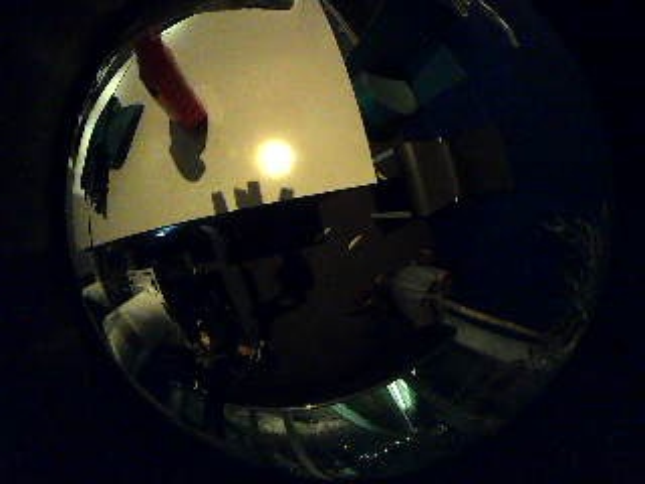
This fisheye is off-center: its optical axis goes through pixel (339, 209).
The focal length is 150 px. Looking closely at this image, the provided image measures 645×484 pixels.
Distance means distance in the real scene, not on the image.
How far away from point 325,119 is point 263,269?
1.112 metres

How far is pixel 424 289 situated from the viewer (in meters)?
0.965

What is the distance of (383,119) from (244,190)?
115.6 centimetres

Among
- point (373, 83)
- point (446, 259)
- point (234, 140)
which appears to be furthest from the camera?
point (446, 259)

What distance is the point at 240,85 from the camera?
0.653ft

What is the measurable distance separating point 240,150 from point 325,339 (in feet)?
5.282

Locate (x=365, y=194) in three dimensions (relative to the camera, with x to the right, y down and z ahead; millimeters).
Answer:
(203, -73, 1372)

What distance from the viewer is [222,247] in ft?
2.009

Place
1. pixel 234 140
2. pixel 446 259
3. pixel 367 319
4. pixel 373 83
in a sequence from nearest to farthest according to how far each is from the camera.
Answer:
pixel 234 140 → pixel 373 83 → pixel 367 319 → pixel 446 259

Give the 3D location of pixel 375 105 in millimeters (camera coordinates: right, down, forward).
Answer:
(234, -700, 972)

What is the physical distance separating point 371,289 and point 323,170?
141.6 cm

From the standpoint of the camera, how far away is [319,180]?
0.247m

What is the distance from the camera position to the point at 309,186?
240mm

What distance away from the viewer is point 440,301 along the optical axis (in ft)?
2.971

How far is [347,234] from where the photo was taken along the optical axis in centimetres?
127.0

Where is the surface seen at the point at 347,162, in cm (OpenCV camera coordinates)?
(0.7, -7.3, 26.9)

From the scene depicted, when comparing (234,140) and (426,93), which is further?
(426,93)

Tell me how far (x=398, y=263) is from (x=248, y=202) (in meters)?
1.575

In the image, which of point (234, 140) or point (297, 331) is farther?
point (297, 331)

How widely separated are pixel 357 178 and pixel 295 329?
139.6cm

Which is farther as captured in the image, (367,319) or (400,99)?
(367,319)

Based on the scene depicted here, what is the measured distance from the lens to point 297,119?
238 millimetres

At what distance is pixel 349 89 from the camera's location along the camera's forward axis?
0.936 ft
